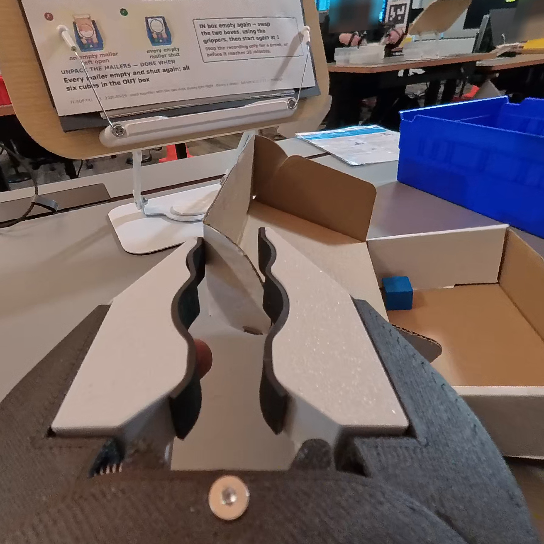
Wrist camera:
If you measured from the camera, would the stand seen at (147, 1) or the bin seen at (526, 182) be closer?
the stand
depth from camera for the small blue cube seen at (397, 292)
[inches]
10.9 in
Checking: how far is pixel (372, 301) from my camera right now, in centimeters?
23.2 cm
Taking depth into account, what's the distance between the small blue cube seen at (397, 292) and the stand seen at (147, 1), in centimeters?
34.5 cm
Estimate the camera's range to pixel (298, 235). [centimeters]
25.6 cm
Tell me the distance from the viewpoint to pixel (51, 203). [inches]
18.2 in
